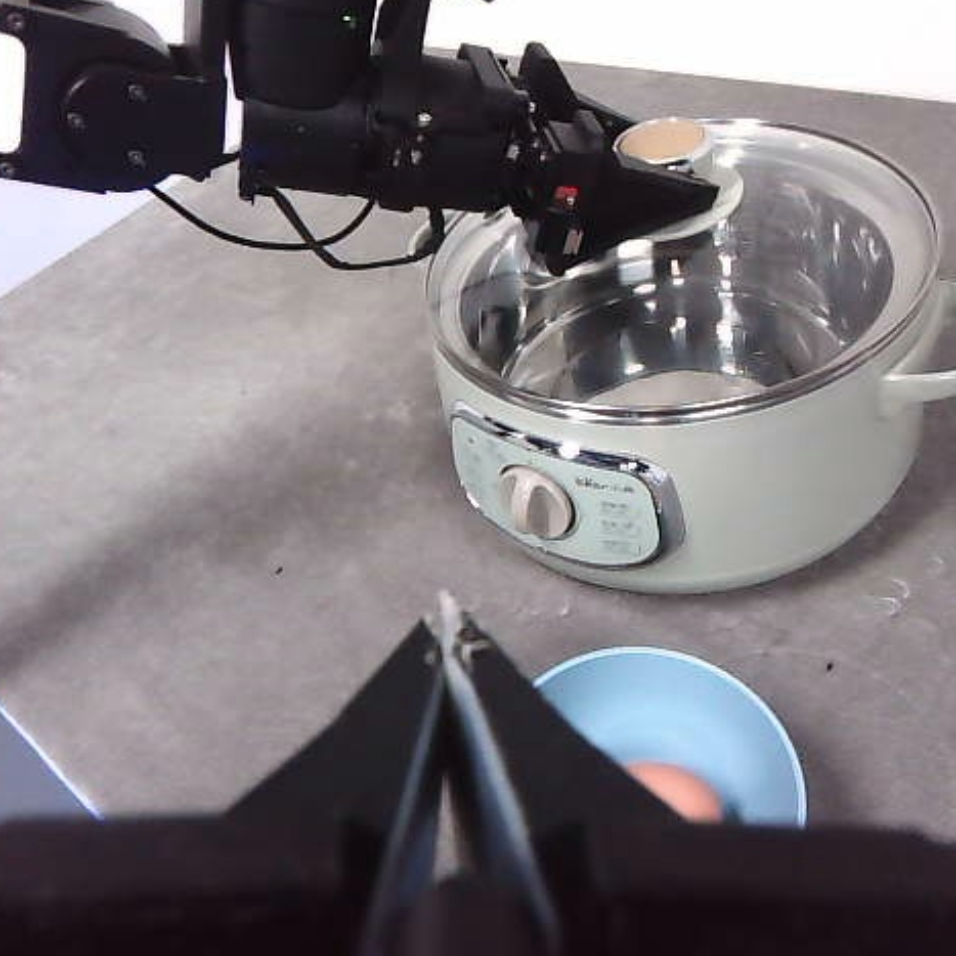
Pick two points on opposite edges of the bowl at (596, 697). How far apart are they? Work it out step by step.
Real size ≈ 10.2 cm
Edges: (561, 663), (805, 780)
Size in pixels = sqrt((805 - 561)^2 + (780 - 663)^2) = 271 px
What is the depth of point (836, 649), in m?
0.431
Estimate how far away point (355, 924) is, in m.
0.062
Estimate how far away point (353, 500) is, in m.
0.571
